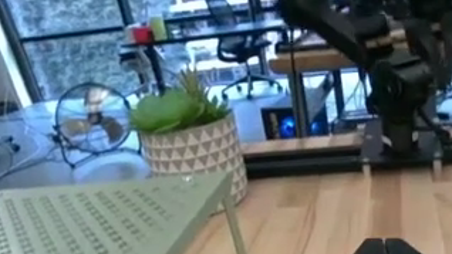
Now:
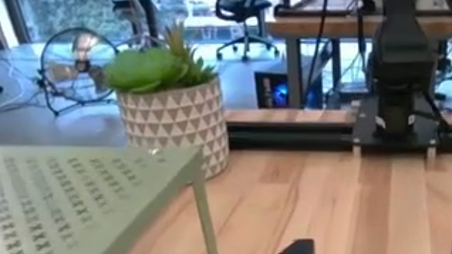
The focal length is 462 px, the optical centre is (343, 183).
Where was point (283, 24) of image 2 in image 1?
[285, 60]
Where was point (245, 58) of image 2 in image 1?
[249, 97]
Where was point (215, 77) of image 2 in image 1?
[230, 112]
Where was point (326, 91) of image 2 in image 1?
[331, 120]
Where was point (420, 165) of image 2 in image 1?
[427, 177]
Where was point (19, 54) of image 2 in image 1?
[33, 113]
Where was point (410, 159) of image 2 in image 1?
[417, 173]
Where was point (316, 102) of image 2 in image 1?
[322, 132]
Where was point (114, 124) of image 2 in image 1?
[130, 169]
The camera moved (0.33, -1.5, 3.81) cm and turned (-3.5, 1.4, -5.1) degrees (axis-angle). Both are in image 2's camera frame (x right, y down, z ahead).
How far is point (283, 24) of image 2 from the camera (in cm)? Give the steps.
Same point in image 1: (285, 60)
Lens distortion: small
Without the rotation = (285, 60) rotated by (3.5, -1.4, 5.1) degrees = (285, 24)
Parallax in x = 285 − 283 = 2 px, too small to triangulate
Depth ≈ 186.6 cm
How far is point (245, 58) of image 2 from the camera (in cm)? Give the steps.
Same point in image 1: (249, 97)
Lens distortion: small
Without the rotation = (249, 97) rotated by (3.5, -1.4, 5.1) degrees = (245, 58)
Parallax in x = 245 − 245 = 0 px, too small to triangulate
Depth ≈ 425.8 cm
